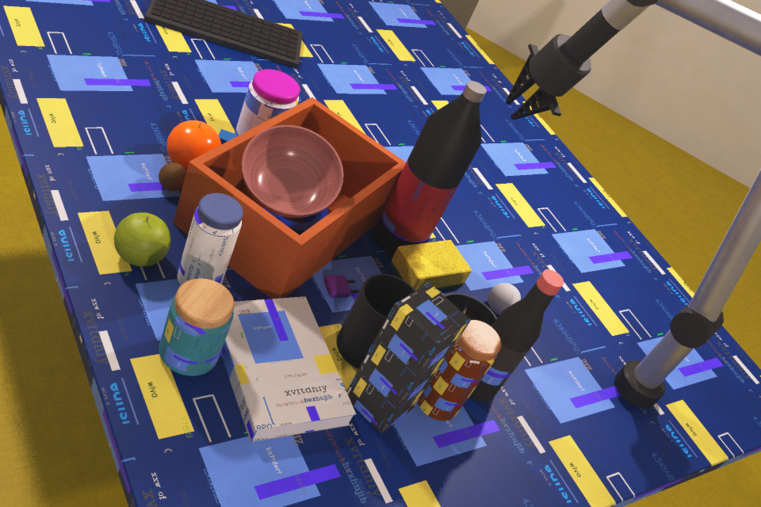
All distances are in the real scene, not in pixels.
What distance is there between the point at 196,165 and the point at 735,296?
94.21 inches

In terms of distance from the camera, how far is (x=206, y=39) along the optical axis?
62.64 inches

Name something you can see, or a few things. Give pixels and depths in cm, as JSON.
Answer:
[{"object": "ball", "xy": [172, 176], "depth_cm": 123.3}, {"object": "keyboard", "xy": [228, 28], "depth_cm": 162.1}]

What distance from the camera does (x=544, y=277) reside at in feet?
3.44

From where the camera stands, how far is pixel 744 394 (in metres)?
1.41

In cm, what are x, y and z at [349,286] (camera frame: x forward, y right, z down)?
(125.3, -4.6, 5.0)

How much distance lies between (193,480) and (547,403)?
0.54 metres

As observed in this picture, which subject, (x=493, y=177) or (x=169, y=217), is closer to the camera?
(x=169, y=217)

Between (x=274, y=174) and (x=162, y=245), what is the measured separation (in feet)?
0.66

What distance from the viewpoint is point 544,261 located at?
1.48 meters

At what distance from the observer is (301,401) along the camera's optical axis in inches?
40.84

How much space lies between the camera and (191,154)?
4.123 feet

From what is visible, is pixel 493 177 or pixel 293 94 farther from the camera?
pixel 493 177

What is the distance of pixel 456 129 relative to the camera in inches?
46.64

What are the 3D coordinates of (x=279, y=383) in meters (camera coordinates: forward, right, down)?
(1.045, -0.128, 0.164)

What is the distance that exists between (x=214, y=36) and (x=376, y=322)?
0.78 meters

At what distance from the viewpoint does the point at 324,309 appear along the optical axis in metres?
1.20

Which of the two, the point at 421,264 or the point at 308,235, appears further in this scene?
the point at 421,264
